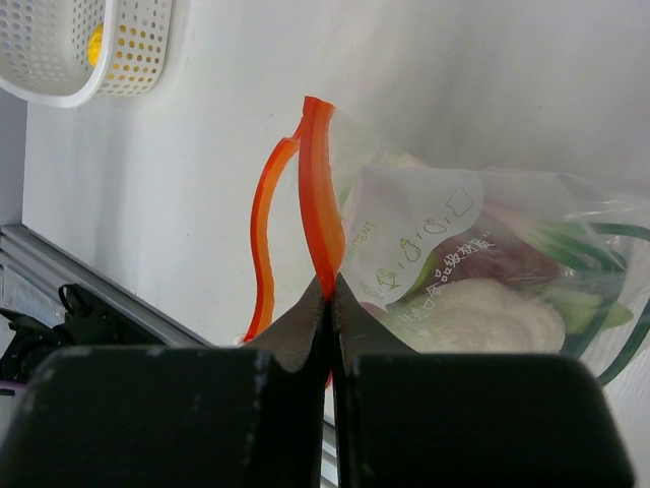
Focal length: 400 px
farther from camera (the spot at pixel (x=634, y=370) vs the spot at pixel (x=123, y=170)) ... The spot at pixel (x=123, y=170)
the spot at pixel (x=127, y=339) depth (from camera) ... 20.8 inches
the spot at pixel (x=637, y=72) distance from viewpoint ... 9.7 inches
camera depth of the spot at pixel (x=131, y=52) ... 15.8 inches
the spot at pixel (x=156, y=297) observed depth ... 20.0 inches
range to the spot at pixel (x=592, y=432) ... 1.1 inches
